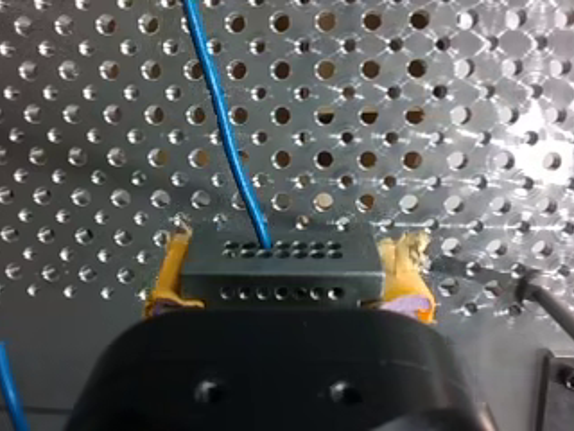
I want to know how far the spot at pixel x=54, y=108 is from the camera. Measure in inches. About 10.3 in
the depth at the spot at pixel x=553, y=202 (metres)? About 0.256 m
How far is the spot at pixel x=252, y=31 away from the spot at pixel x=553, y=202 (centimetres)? About 16.0 cm
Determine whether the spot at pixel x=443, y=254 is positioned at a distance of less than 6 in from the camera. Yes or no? No
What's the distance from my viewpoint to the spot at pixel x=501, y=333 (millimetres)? About 276 mm
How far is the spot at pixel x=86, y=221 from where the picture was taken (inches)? About 10.7 in
